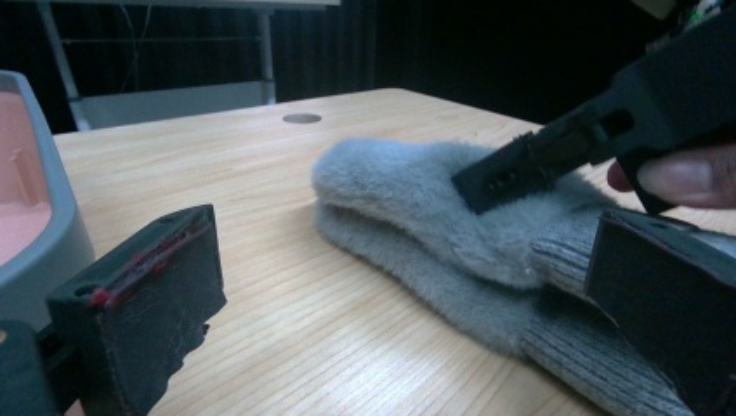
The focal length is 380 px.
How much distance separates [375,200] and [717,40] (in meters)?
0.140

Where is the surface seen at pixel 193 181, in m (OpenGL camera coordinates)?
(-0.145, 0.023, -0.313)

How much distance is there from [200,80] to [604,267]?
1.958m

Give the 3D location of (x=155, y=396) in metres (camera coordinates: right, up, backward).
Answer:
(-0.038, -0.033, -0.066)

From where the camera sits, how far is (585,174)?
36.5 cm

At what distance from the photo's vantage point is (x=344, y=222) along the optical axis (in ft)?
0.760

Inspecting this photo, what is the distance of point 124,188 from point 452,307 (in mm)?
268

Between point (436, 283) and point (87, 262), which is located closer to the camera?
point (87, 262)

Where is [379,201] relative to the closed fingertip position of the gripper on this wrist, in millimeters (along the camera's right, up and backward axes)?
(-4, 11, -85)

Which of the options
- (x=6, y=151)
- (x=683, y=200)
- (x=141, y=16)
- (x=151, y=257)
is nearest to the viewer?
(x=151, y=257)

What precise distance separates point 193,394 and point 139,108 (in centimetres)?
147.4

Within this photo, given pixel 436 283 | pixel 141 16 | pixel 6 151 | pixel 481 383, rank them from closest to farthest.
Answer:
1. pixel 481 383
2. pixel 436 283
3. pixel 6 151
4. pixel 141 16

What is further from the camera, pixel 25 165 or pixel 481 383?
pixel 25 165

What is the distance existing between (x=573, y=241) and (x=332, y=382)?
11.0cm

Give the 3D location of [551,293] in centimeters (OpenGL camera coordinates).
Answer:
(8.2, -3.9, -16.9)

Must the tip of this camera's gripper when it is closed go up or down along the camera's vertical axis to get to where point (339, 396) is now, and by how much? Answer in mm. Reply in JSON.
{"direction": "down", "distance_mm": 67}

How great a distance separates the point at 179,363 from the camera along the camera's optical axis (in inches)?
2.93

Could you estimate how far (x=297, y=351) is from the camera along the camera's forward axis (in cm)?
16.6

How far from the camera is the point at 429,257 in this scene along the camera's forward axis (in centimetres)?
19.4

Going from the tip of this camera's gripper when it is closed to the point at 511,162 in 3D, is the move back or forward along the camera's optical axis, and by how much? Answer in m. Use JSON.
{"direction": "forward", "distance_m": 0.047}

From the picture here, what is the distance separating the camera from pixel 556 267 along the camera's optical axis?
0.146 metres

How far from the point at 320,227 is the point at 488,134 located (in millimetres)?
300

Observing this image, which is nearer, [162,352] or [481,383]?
[162,352]

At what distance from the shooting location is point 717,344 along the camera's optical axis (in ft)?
0.200

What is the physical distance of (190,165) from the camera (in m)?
0.342

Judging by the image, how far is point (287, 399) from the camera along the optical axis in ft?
0.477

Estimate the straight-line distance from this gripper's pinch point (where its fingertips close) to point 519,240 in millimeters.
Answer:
71
